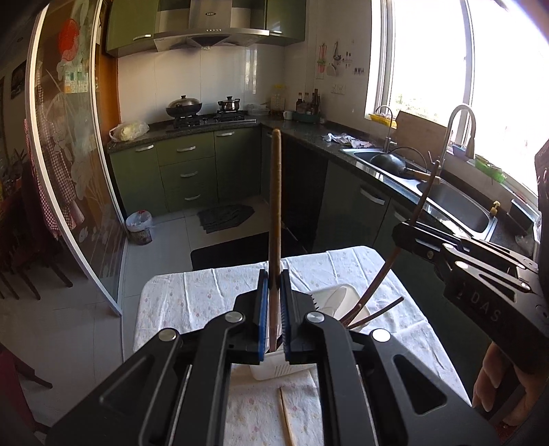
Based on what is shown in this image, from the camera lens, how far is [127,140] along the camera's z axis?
1266mm

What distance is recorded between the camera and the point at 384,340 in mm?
61

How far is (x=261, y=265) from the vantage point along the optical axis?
18.72 inches

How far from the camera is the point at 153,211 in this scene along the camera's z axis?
5.456ft

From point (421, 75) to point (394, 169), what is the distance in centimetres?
81.5

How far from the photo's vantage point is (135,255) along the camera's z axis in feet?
4.634

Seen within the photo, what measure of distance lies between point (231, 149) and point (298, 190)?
71.8 cm

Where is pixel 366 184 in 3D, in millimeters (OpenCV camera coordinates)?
(387, -169, 801)

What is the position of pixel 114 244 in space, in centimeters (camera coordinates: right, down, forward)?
(-114.5, 13.9, 121.1)

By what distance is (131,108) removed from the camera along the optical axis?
1466 millimetres

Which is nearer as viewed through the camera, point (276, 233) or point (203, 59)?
point (276, 233)

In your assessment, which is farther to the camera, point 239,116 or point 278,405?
point 239,116

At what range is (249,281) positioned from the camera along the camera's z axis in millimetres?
440

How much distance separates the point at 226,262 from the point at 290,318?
1.422 meters

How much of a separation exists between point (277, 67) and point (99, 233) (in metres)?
2.276

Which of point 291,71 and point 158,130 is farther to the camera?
point 291,71

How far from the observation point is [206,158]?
1.620 meters
